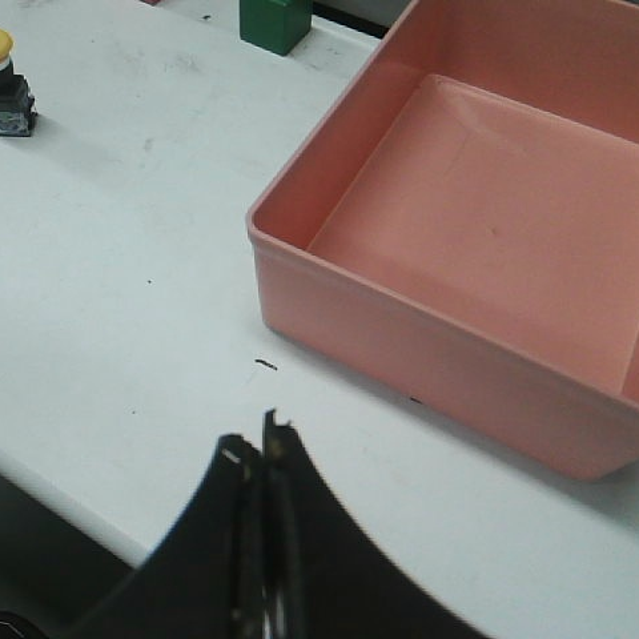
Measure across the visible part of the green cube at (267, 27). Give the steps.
Actual size ≈ 6.2 cm
Opposite edges: (240, 27), (309, 27)
Apparent size = 309 - 240 = 69 px
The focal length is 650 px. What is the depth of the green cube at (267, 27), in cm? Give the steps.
Distance = focal length · actual size / apparent size = 650 · 6.2 / 69 = 58.4 cm
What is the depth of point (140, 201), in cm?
49.0
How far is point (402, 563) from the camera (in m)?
0.349
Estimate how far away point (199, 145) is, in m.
0.523
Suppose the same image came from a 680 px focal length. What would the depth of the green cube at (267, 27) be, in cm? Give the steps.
Distance = focal length · actual size / apparent size = 680 · 6.2 / 69 = 61.1 cm
